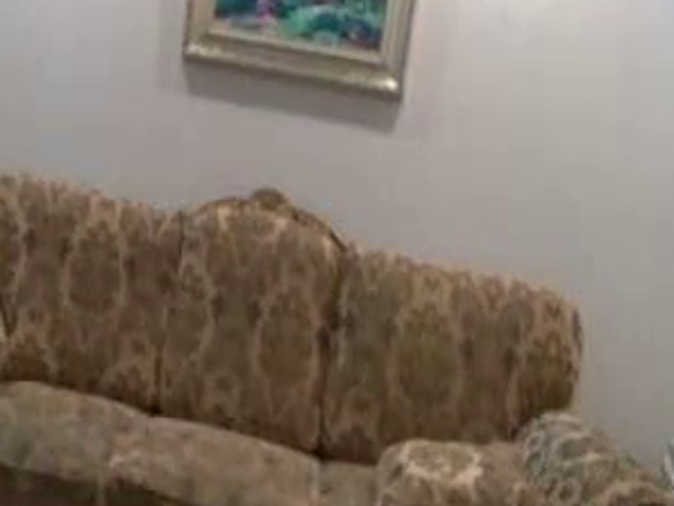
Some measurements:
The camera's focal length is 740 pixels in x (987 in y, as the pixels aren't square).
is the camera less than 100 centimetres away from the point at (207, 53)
no
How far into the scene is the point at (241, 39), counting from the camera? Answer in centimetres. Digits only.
264.7
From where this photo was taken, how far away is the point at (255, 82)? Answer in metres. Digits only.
2.667
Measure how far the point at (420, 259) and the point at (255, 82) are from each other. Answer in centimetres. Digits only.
74.8
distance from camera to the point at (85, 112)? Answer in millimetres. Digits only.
2650
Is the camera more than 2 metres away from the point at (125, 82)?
yes
